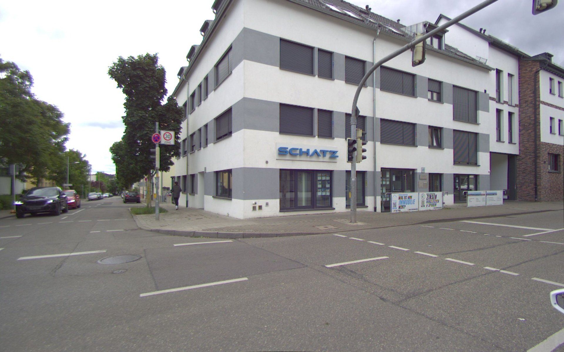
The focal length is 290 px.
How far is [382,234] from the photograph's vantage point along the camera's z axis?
825cm

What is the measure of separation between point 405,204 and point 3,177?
151ft

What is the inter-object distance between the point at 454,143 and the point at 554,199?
981 centimetres

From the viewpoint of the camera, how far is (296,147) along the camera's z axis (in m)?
12.9

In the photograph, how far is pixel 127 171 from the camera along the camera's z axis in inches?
1806

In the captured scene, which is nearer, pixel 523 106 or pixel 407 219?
pixel 407 219

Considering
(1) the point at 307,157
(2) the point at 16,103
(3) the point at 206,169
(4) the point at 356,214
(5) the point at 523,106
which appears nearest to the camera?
(4) the point at 356,214

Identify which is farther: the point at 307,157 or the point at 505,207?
the point at 505,207

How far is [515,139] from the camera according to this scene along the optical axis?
22790 millimetres

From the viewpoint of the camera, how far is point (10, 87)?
20.5 meters

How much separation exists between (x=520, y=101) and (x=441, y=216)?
56.7 feet

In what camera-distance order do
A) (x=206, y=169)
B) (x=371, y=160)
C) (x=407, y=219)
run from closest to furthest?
(x=407, y=219) → (x=371, y=160) → (x=206, y=169)

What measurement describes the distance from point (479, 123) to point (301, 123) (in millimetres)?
14668

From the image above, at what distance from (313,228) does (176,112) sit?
43.9ft

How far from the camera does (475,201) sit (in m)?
17.8

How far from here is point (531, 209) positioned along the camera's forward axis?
16128 mm

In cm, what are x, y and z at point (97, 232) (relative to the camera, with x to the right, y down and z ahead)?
(-588, 164, 912)

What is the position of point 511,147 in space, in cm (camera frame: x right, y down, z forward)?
(1768, -228, 2248)

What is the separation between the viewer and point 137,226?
10576 millimetres

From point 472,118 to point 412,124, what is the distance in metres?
6.32

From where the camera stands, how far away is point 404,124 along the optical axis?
654 inches

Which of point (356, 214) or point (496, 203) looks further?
point (496, 203)

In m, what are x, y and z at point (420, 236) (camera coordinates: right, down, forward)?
(3.74, 1.54, 7.93)
